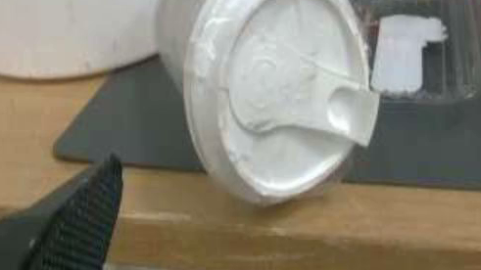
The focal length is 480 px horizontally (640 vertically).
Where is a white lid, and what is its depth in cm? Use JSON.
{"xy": [281, 105], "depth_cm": 20.5}
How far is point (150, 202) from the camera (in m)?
0.24
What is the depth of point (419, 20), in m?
0.40
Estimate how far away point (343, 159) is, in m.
0.23
